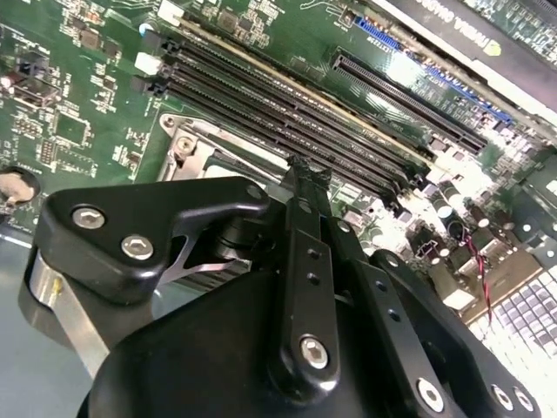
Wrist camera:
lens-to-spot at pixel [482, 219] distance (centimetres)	20
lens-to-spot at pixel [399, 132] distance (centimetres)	18
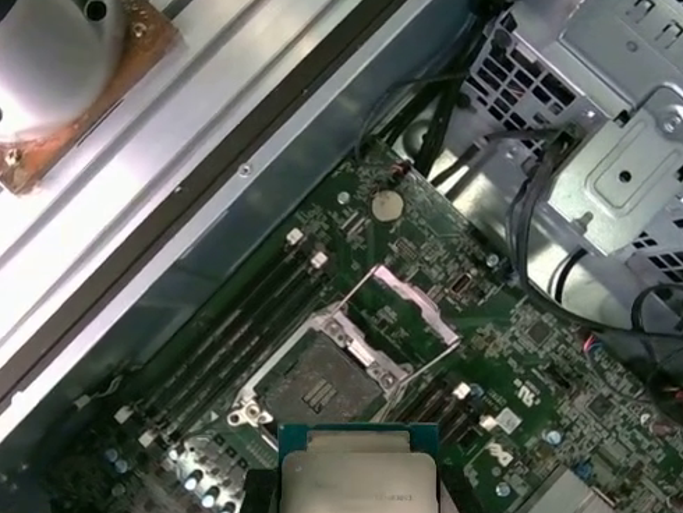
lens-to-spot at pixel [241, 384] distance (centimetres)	34
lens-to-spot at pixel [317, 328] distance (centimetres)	34
